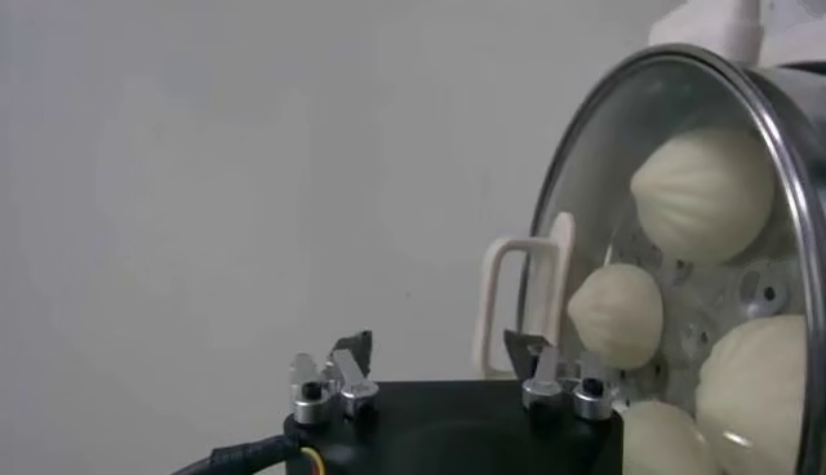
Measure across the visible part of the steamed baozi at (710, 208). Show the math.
Physical size ~ 7.8 cm
Endpoints: (686, 132), (727, 260)
Apparent size = sqrt((727 - 686)**2 + (260 - 132)**2) = 134 px
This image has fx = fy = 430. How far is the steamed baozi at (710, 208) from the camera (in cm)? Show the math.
Distance = focal length * physical size / apparent size = 430 * 7.8 / 134 = 25.0 cm
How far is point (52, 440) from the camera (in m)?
0.613
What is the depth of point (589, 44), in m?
0.574
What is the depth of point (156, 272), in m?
0.599
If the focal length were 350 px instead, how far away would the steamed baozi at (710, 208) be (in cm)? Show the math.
Distance = focal length * physical size / apparent size = 350 * 7.8 / 134 = 20.4 cm
